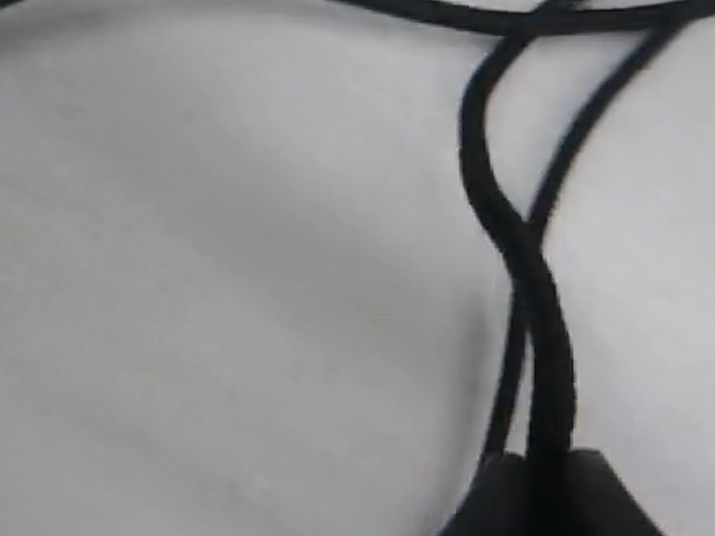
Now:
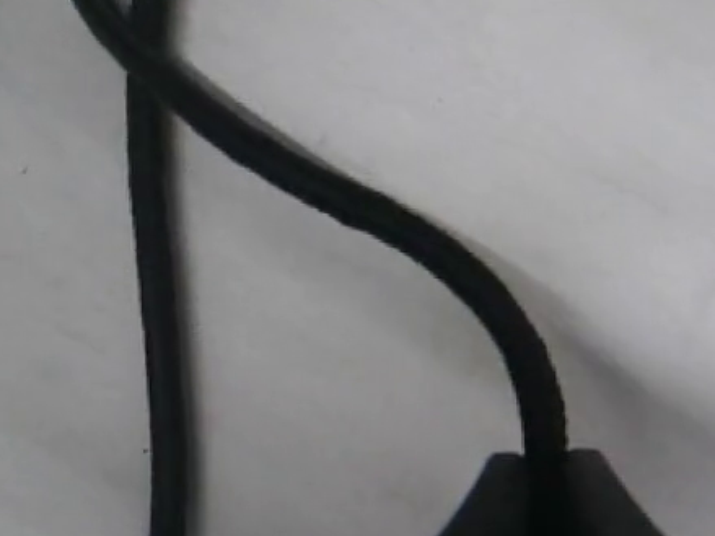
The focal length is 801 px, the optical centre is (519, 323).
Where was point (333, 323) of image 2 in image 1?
[699, 470]
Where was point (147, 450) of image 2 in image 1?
out of view
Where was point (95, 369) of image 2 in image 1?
hidden
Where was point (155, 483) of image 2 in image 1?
out of view
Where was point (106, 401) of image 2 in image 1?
hidden
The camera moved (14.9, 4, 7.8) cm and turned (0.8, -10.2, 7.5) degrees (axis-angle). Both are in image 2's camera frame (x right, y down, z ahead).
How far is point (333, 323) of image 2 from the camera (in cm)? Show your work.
Match in image 1: (699, 470)
Lens distortion: small
With the camera's turn undone = (699, 470) rotated by (-0.8, 10.2, -7.5) degrees = (877, 455)
Shift in x = 877 − 333 = 544 px
Pixels from centre = 877 − 519 = 358 px
Depth = (focal length × move right − pixels from centre × move ahead) / shift = (801 × 14.9 − 358 × 7.8) / 544 = (11934.9 − 2792.4) / 544 = 9142.5 / 544 = 16.8 cm
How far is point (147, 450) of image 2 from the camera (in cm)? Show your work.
Match in image 1: out of view, so can't triangulate
Depth by eye ≈ 17.1 cm
